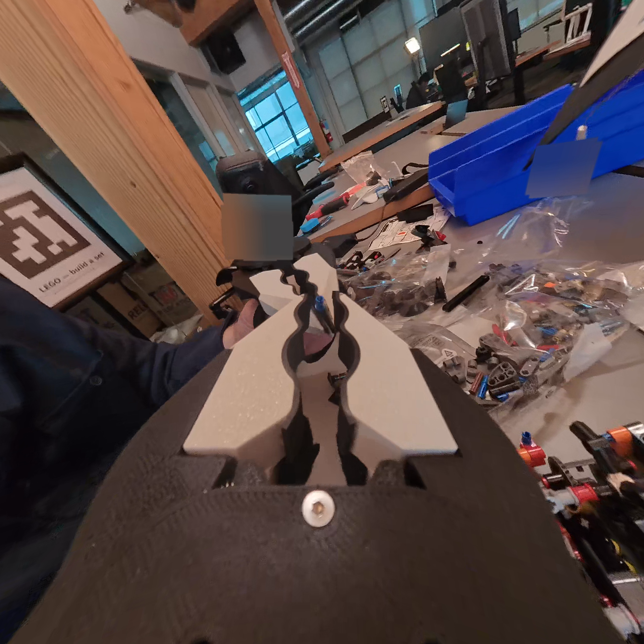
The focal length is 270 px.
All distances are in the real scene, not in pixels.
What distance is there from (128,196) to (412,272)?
0.641 meters

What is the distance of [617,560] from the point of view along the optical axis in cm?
11.6

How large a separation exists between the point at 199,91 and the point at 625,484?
5637mm

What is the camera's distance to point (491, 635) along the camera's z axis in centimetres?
3.7

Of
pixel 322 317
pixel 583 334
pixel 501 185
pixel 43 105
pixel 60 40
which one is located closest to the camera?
pixel 322 317

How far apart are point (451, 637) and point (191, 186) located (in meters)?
0.790

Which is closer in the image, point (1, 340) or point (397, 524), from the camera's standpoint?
point (397, 524)

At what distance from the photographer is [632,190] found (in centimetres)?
34.7

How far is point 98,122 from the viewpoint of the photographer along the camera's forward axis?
52.8 centimetres

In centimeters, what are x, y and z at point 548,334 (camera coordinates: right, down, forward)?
(20.1, 1.1, 23.9)

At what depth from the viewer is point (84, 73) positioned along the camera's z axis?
1.601 feet

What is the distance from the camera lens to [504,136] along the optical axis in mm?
537

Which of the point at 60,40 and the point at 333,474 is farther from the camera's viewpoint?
the point at 60,40

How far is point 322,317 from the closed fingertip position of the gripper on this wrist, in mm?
14

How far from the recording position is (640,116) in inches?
13.87

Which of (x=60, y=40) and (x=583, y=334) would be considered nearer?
(x=583, y=334)

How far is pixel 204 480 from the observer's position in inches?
2.24

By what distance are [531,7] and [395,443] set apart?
7689 mm

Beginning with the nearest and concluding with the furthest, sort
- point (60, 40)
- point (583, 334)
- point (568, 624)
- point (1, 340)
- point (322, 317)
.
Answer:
point (568, 624)
point (322, 317)
point (583, 334)
point (1, 340)
point (60, 40)

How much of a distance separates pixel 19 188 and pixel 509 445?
967mm

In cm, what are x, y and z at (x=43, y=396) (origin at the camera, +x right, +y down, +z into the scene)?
(-29.4, 7.9, 28.5)

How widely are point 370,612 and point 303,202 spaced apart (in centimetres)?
132.9

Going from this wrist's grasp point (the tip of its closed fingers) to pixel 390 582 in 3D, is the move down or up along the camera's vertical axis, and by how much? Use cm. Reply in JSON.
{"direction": "down", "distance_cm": 5.5}

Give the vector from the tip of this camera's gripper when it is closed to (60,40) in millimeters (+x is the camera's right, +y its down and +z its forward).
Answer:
(-449, -468, 311)

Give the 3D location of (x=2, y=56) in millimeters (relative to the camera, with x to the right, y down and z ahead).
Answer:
(-568, -472, 480)

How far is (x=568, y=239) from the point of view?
0.330m

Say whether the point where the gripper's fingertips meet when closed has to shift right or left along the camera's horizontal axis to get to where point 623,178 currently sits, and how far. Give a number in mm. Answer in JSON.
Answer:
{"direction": "right", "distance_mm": 416}
